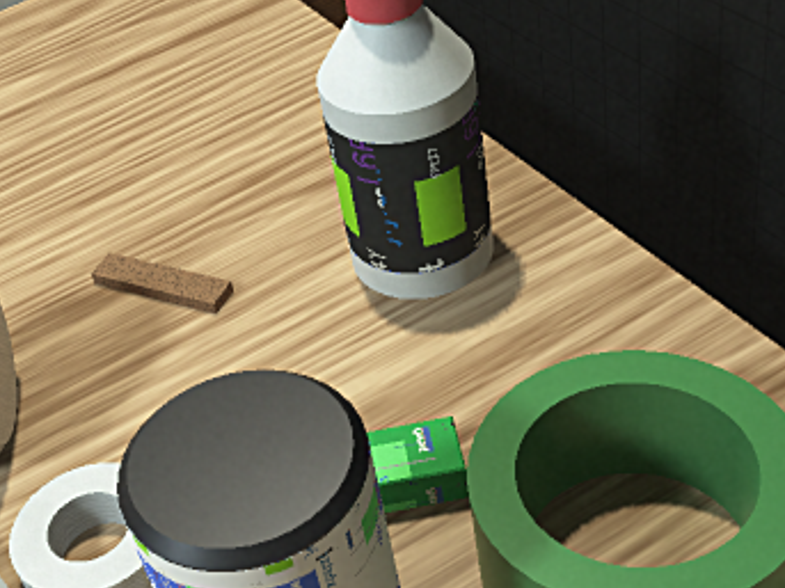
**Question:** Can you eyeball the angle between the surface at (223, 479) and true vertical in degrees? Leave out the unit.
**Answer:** 90

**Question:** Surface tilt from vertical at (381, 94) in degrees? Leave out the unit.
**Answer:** 34

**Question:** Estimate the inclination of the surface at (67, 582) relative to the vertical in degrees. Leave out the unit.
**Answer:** 89

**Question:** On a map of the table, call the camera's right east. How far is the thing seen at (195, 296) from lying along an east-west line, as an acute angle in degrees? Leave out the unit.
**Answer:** 25

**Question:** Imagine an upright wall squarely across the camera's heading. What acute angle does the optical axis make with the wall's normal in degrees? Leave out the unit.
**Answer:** 42

